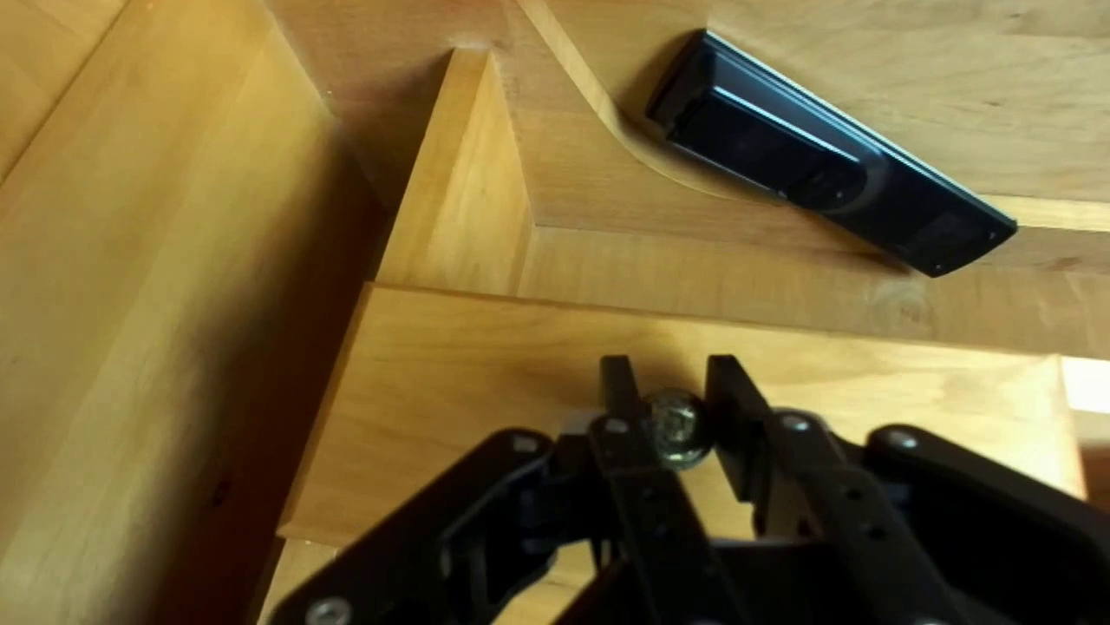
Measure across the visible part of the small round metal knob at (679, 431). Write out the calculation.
True size ≈ 2.0 cm
Edges: (670, 388), (688, 467)
Apparent size = sqrt((688 - 670)^2 + (467 - 388)^2) = 81 px
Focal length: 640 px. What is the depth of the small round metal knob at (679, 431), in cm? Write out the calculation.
Distance = focal length * true size / apparent size = 640 * 2.0 / 81 = 15.8 cm
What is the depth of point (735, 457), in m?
0.14
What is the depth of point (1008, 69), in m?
0.27
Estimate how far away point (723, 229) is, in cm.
36.8
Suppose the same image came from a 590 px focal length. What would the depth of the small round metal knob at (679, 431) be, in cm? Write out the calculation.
Distance = focal length * true size / apparent size = 590 * 2.0 / 81 = 14.6 cm
